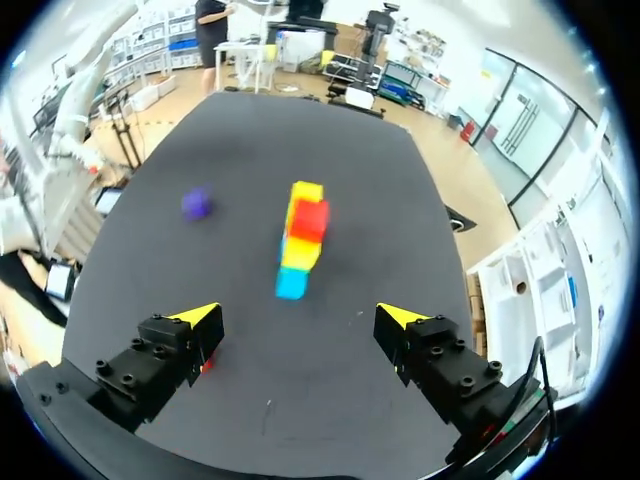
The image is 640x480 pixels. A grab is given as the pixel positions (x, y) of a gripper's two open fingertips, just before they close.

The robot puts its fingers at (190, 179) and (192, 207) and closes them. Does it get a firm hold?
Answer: No

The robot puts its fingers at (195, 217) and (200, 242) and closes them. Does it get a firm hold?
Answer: No

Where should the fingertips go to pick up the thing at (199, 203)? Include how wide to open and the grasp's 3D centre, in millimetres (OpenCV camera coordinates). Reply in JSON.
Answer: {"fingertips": [[181, 215], [215, 202]], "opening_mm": 57, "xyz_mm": [-165, -37, 289]}

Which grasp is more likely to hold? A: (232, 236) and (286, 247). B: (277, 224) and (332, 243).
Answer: B

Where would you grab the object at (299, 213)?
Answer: [[275, 239], [329, 251]]

